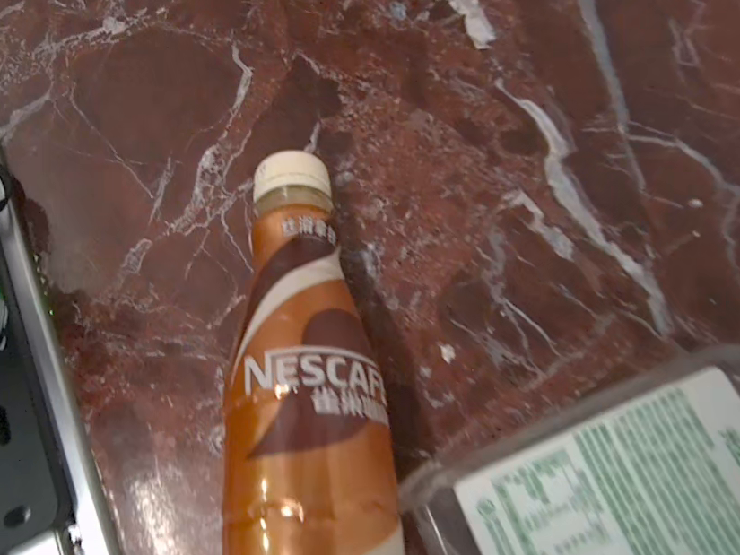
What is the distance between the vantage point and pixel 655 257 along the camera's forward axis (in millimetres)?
261

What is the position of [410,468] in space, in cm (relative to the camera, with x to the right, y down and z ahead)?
(1.4, 6.9, 23.5)

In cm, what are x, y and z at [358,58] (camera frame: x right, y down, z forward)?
(-0.8, -9.9, 29.5)

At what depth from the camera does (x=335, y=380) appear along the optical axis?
190mm

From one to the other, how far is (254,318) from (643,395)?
0.129 meters

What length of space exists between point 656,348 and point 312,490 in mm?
151

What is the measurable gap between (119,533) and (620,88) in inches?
10.94

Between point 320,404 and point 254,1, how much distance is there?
214 mm

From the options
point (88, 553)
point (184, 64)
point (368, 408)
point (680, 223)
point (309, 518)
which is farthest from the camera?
point (184, 64)

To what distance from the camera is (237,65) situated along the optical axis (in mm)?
296

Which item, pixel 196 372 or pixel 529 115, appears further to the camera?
pixel 529 115

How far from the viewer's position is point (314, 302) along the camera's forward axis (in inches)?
8.11

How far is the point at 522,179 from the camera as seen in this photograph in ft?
0.896

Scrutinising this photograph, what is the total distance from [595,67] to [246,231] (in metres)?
0.174

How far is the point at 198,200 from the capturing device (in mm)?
273

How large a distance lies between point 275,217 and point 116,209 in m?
0.093

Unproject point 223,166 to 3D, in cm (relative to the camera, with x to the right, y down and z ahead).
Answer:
(-7.0, -4.8, 27.8)

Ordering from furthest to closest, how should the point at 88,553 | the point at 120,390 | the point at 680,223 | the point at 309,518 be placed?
the point at 680,223 > the point at 120,390 > the point at 88,553 > the point at 309,518

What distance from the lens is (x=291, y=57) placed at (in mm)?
296

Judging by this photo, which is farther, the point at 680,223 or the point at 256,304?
the point at 680,223

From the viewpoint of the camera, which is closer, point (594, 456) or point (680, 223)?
point (594, 456)

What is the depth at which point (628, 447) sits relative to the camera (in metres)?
0.198

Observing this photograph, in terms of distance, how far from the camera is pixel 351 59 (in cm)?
29.5
